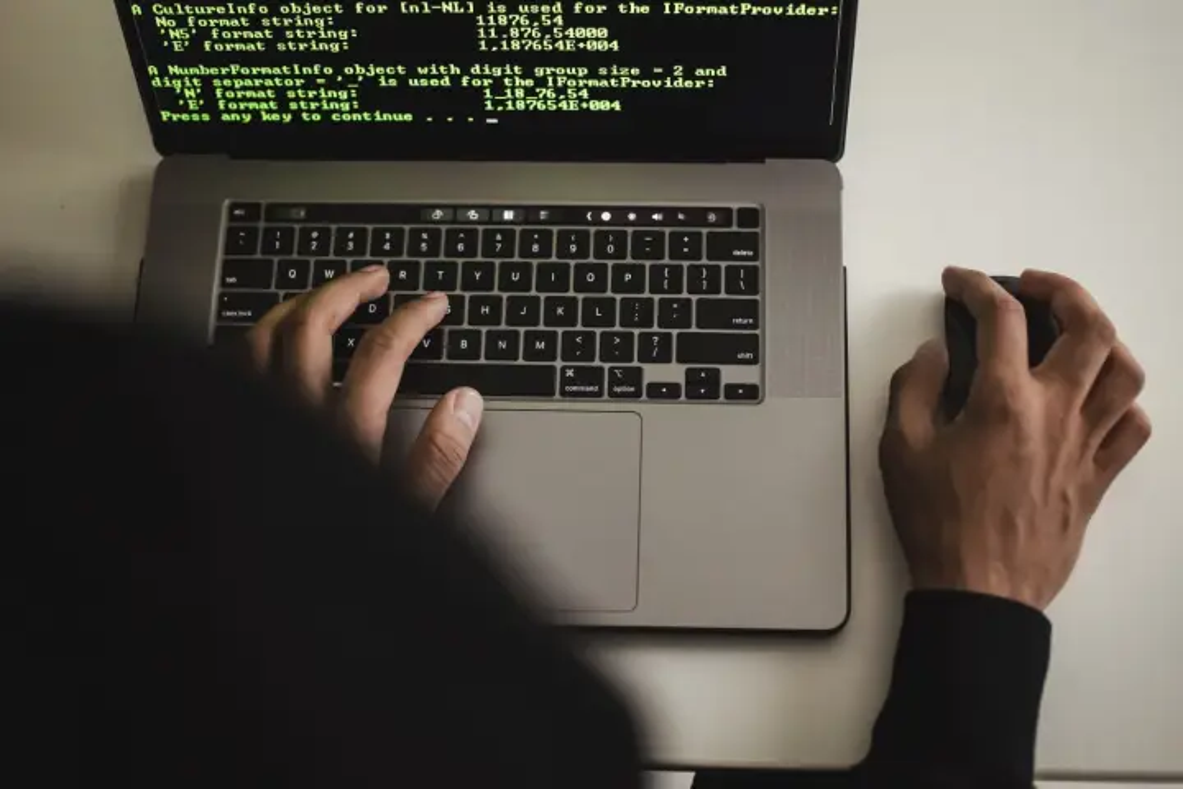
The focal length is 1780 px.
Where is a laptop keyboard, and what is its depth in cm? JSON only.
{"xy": [529, 291], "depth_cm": 92.2}
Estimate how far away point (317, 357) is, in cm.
89.3
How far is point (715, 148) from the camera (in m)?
0.93
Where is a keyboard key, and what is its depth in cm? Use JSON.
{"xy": [480, 380], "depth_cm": 91.0}
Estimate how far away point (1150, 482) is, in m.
0.89
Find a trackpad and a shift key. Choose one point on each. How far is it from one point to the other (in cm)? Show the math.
Trackpad: pixel (559, 502), depth ≈ 88.4 cm
Shift key: pixel (717, 349), depth ≈ 90.7 cm
Offset across the image ≈ 11.0 cm
Depth offset = 90.7 - 88.4 = 2.3 cm
Total distance = sqrt(offset across the image^2 + depth offset^2) = sqrt(11.0^2 + 2.3^2) = 11.2 cm
